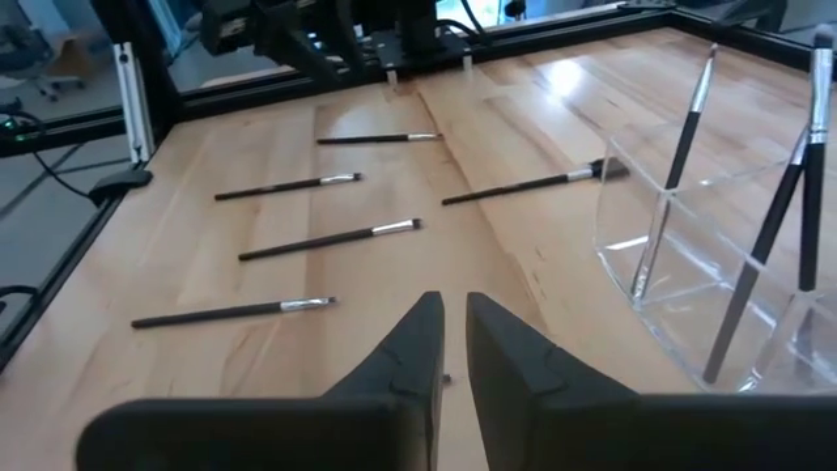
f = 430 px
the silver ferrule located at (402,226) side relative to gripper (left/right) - left
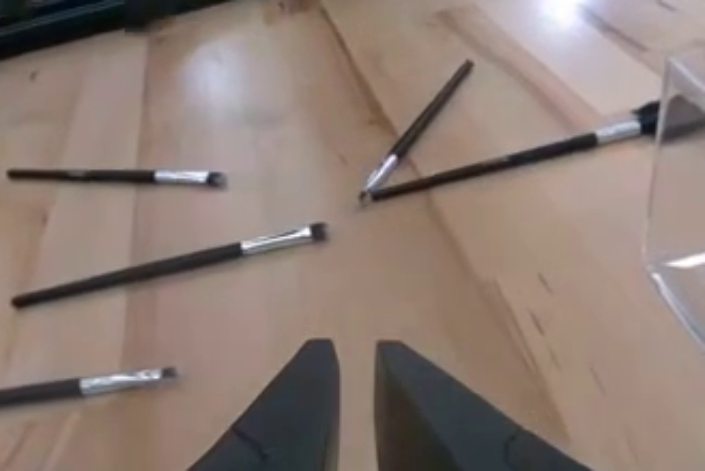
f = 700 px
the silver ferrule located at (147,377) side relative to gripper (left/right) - left
